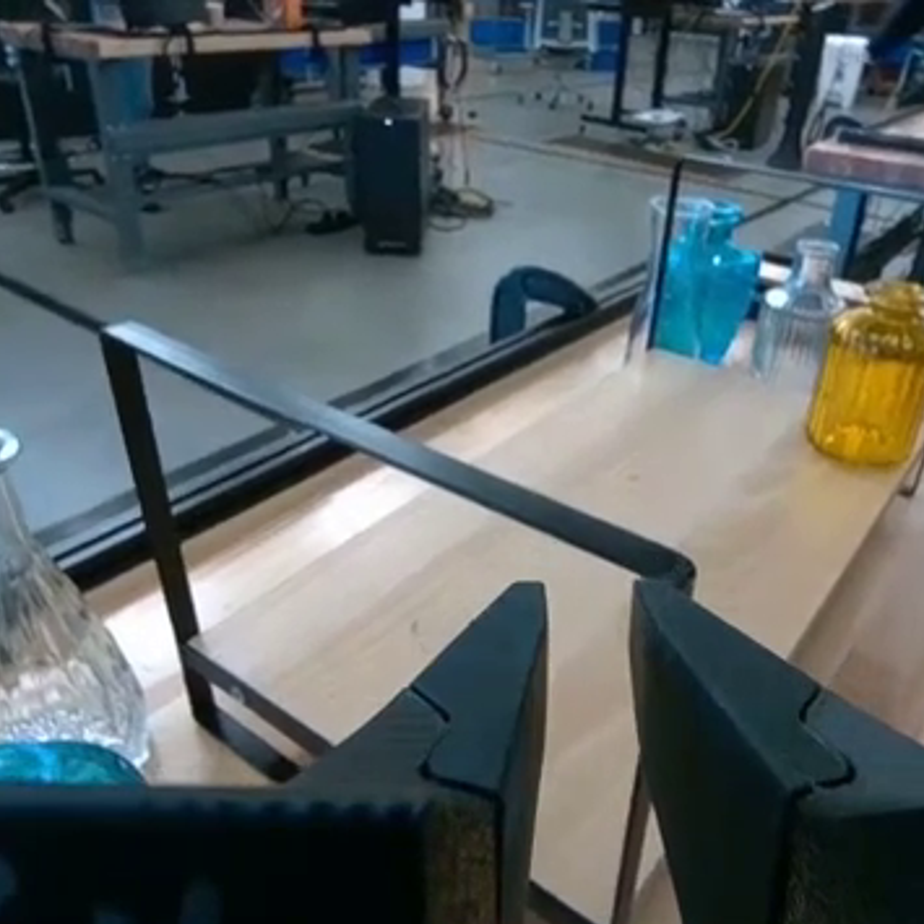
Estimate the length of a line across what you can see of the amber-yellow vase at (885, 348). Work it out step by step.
True span ≈ 10.2 cm
Opposite edges: (855, 464), (903, 281)
Apparent span = √((903 − 855)² + (464 − 281)²) = 189 px
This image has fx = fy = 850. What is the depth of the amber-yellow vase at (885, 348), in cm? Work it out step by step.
Distance from the camera = focal length × true span / apparent span = 850 × 10.2 / 189 = 45.9 cm
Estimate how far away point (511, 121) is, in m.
6.314
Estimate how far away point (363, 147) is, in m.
3.555
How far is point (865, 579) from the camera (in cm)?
46.6
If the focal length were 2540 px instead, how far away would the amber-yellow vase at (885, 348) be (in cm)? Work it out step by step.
Distance from the camera = focal length × true span / apparent span = 2540 × 10.2 / 189 = 137.1 cm
